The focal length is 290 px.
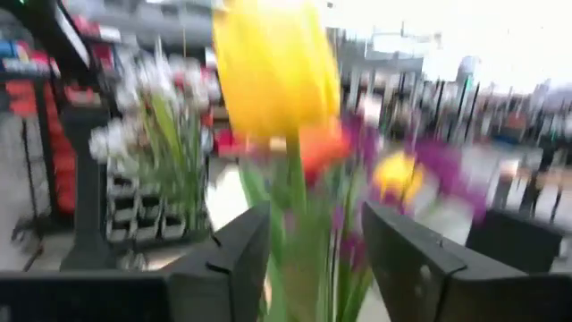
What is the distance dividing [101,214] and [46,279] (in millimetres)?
536

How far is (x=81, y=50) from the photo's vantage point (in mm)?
389

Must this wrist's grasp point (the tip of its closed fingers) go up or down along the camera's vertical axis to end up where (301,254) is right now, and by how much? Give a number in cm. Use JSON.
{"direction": "down", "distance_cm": 3.5}

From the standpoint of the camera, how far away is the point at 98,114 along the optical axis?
1.490 ft

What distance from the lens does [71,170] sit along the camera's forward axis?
216.5cm

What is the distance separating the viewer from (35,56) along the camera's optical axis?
2.01 m

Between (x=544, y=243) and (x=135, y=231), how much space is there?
2.85 m

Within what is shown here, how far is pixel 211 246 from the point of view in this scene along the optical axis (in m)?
0.07

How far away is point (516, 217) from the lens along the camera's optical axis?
6.882 feet

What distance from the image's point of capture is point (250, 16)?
0.12 m

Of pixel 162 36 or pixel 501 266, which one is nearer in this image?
pixel 501 266

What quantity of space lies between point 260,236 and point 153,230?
2.28 m

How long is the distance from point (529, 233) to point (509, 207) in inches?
9.23

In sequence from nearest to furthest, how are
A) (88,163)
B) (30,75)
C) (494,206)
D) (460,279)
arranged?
1. (460,279)
2. (88,163)
3. (30,75)
4. (494,206)

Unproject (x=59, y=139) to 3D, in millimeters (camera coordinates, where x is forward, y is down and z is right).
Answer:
(2084, -171, -1665)

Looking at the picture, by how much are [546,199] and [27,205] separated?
4.30m

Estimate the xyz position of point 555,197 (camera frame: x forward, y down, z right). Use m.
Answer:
(2.566, 0.314, 2.423)

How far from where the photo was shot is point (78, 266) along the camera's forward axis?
45.0 centimetres

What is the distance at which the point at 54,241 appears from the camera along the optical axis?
6.952ft

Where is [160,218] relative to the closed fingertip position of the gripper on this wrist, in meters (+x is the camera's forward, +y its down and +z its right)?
(2.012, 0.398, -0.945)

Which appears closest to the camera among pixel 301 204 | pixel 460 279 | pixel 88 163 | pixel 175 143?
pixel 460 279

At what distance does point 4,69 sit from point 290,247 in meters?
2.58

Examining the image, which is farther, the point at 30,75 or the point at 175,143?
the point at 30,75

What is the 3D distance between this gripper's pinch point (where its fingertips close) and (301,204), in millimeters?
53

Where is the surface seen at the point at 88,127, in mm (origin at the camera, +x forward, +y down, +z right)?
(452, -55, -314)

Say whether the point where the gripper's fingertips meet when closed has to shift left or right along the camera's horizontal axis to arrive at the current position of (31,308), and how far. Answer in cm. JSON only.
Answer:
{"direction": "left", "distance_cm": 4.2}

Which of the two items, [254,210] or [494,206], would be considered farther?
[494,206]
